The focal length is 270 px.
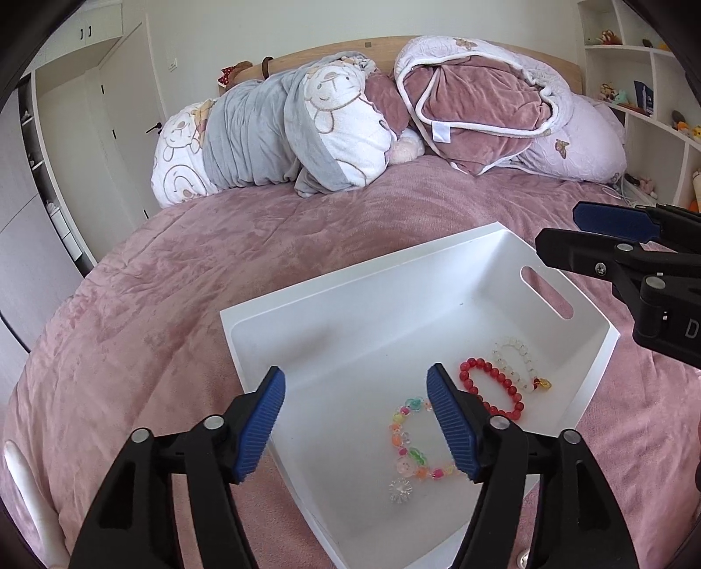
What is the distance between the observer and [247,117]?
24.92 inches

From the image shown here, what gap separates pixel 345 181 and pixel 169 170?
71.0 cm

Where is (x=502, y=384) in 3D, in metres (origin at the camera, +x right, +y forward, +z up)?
(0.153, 0.236, -0.084)

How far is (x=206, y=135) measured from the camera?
2.322ft

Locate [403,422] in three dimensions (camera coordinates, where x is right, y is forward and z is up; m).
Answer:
(0.043, 0.212, -0.103)

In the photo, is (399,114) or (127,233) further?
(127,233)

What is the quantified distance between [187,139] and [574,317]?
115.9 centimetres

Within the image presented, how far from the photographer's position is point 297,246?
43.5 cm

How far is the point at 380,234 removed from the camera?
395mm

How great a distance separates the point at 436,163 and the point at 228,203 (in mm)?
633

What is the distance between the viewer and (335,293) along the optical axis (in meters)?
0.18

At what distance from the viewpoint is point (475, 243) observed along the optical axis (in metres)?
0.24

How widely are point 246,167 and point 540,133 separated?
2.976ft

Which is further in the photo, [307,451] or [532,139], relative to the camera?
[532,139]

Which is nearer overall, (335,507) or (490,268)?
(335,507)

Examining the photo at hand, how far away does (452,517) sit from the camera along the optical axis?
0.15m

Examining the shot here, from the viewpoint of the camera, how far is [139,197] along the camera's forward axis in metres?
1.85

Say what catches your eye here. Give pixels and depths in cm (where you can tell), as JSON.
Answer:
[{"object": "multicoloured bead bracelet", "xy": [405, 442]}, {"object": "red bead bracelet", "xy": [470, 385]}, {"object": "gold charm", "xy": [543, 384], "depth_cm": 23.0}, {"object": "pink bedspread", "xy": [219, 263], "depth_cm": 48.6}, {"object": "white bin", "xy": [307, 324], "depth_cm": 18.6}]
